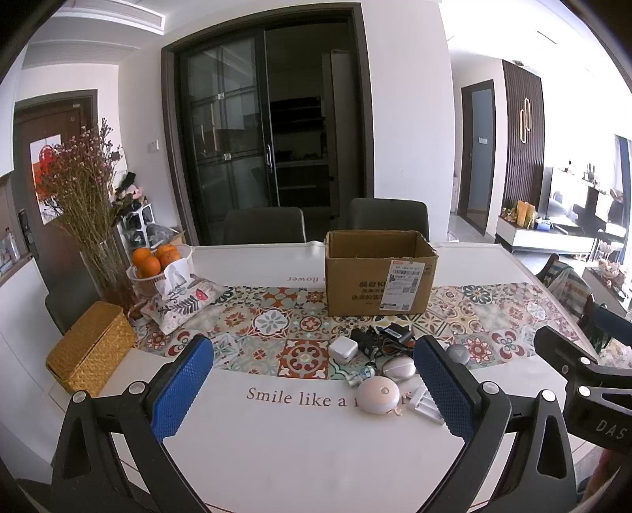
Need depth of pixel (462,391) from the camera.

64 mm.

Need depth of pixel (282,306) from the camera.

605 mm.

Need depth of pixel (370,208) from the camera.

1031 mm.

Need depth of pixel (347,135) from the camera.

1601 mm.

